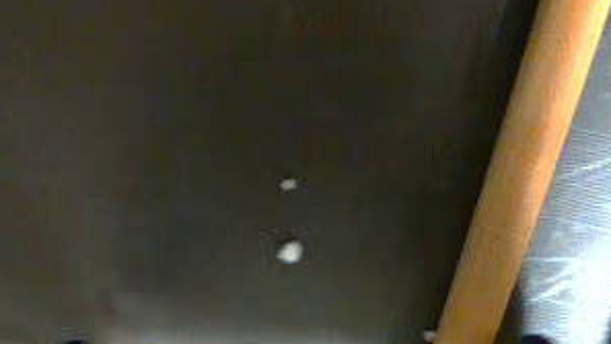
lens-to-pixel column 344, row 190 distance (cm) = 9.2
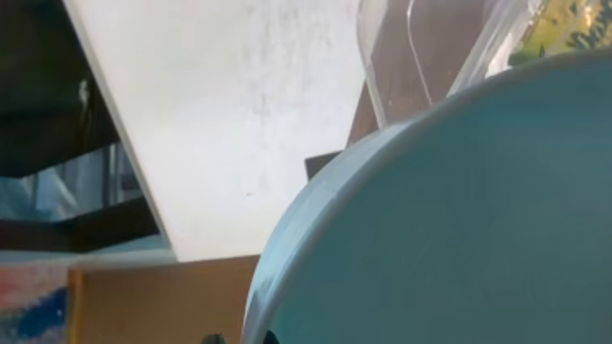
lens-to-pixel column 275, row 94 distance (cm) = 75.9
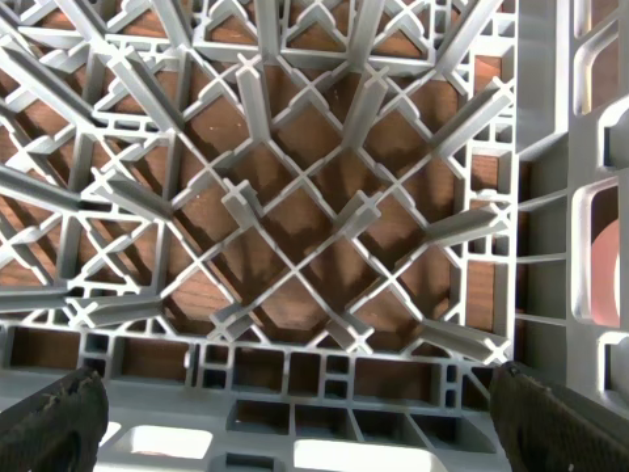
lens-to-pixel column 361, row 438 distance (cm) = 20.3
